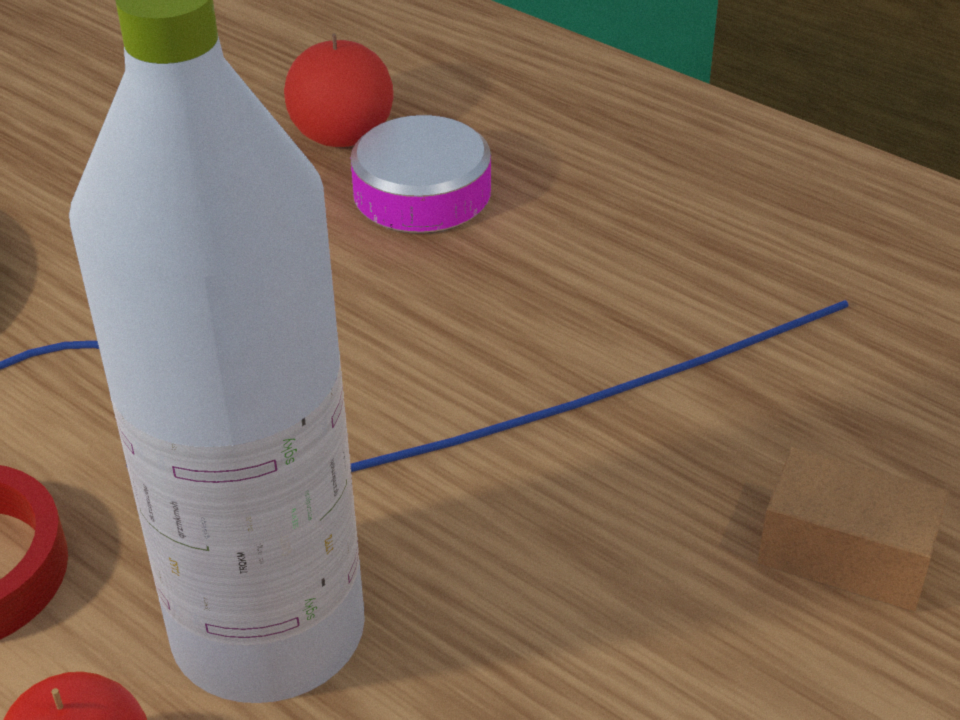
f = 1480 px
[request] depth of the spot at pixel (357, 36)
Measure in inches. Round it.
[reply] It's about 42 inches away.
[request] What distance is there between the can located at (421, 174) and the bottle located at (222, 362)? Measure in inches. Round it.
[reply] Close to 15 inches.
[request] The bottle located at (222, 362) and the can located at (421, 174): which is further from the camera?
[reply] Looks like the can.
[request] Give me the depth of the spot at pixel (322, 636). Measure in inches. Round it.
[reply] Its depth is about 25 inches.
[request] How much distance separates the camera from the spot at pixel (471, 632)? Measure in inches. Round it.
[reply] It's roughly 26 inches from the lens.
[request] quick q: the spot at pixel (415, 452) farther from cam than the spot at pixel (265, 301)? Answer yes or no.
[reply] yes
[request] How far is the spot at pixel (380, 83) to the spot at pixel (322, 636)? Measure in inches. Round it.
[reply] About 17 inches.
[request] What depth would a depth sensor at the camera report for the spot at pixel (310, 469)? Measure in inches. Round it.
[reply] 22 inches or so.
